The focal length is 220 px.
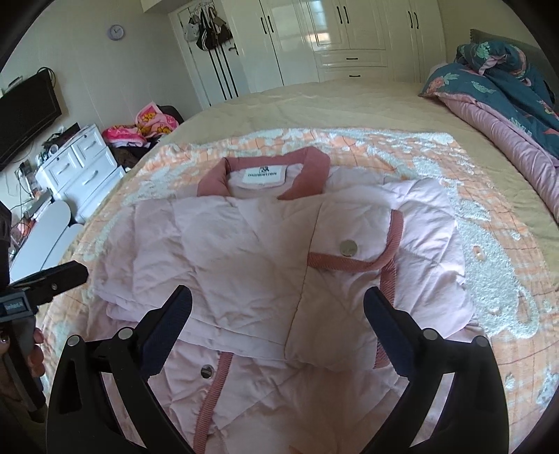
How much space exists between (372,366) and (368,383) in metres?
0.031

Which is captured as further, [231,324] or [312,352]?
[231,324]

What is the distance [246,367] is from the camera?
15.9 centimetres

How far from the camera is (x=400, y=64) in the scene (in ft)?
4.887

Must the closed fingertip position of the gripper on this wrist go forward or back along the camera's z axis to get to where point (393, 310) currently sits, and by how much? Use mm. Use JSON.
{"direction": "back", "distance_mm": 50}

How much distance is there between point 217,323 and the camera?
0.160 meters

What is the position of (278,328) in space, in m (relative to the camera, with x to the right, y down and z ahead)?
(0.000, 0.073, 0.148)

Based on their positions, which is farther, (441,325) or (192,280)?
(192,280)

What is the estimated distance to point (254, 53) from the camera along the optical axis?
173.1cm

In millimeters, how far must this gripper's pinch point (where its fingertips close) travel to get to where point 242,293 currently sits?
52

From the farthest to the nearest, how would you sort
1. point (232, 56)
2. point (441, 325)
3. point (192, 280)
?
point (232, 56), point (192, 280), point (441, 325)

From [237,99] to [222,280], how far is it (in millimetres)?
1435

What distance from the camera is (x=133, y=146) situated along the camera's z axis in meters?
1.289

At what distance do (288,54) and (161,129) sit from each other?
1.520 metres

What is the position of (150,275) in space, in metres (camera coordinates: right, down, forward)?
(-0.131, 0.047, 0.190)

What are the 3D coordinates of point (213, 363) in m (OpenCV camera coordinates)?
(-0.060, 0.125, 0.167)

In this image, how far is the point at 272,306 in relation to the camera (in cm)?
15.9

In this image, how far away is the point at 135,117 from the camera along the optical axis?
163.7 centimetres

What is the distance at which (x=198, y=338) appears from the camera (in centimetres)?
17.1

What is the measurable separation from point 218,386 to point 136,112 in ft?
8.131

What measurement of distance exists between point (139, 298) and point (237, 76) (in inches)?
121.55

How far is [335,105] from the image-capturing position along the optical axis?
27.17 inches

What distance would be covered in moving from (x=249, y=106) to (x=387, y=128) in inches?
28.63

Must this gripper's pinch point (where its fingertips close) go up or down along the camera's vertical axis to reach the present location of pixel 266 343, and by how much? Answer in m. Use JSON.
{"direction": "down", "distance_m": 0.049}

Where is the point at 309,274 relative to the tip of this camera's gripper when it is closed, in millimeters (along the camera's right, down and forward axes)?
(24, -1, 40)

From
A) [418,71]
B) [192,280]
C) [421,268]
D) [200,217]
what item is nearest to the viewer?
[421,268]

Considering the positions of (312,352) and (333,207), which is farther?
(333,207)
